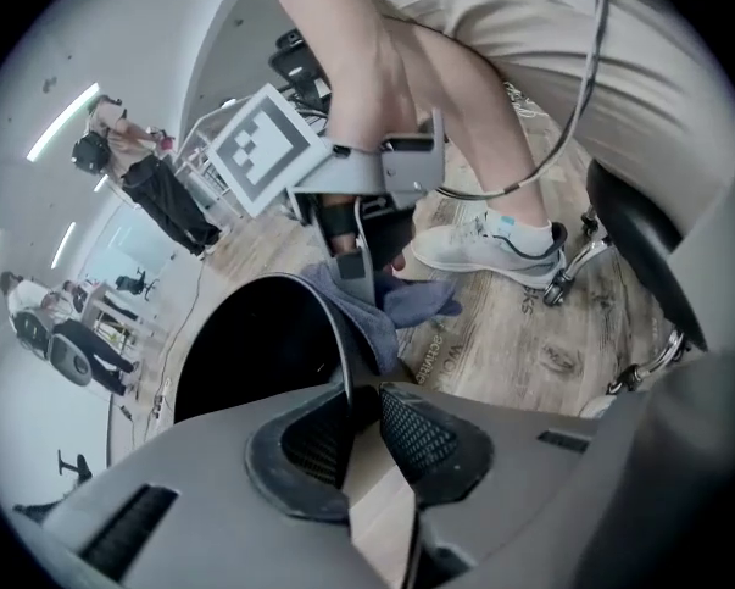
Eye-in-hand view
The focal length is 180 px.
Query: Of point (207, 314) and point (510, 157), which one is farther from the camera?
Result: Depth comparison of point (510, 157) and point (207, 314): the farther is point (207, 314).
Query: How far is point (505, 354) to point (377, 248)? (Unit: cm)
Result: In the real scene, point (505, 354) and point (377, 248) are separated by 27.1 cm, point to point.
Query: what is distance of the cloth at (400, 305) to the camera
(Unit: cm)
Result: The distance between the lens and the cloth at (400, 305) is 16.6 cm.
